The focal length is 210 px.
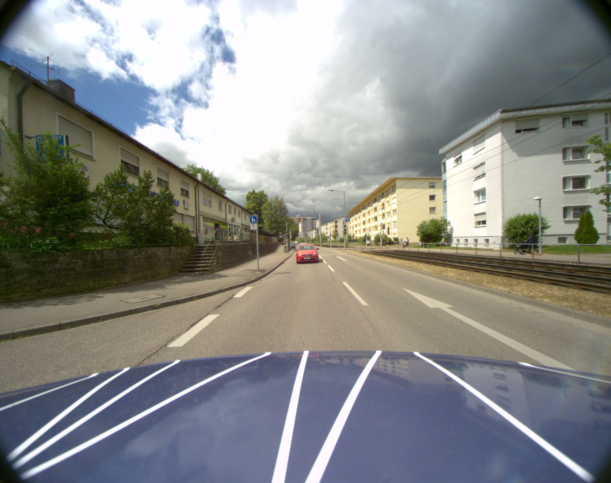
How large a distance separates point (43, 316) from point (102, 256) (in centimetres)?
284

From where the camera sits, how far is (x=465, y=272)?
34.7 ft

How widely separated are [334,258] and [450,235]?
1941 cm

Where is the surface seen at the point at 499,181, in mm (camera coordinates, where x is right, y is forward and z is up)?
(18631, 20715, 6060)

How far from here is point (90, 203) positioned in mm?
6949

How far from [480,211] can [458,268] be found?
16.9 m

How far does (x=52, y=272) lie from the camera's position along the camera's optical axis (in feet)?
19.5

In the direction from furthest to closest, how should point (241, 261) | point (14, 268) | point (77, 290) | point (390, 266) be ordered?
1. point (241, 261)
2. point (390, 266)
3. point (77, 290)
4. point (14, 268)

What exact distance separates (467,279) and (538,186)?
68.7 feet

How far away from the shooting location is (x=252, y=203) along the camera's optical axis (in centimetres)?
5255

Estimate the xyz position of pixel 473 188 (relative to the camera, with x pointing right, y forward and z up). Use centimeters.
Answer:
(1876, 2416, 627)

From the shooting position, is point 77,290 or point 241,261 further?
point 241,261

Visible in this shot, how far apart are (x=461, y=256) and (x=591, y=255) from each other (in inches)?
263

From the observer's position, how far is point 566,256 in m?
13.7

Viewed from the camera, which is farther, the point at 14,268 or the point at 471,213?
the point at 471,213

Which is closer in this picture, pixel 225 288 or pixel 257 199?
pixel 225 288

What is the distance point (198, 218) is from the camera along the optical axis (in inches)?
849

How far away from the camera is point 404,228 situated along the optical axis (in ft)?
151

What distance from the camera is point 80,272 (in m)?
6.42

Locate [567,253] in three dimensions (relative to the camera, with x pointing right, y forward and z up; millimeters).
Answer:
(17653, 14522, -680)

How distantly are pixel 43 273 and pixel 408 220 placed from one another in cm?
4985

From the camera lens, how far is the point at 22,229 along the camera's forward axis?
584 centimetres

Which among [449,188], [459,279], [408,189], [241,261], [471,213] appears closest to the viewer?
[459,279]
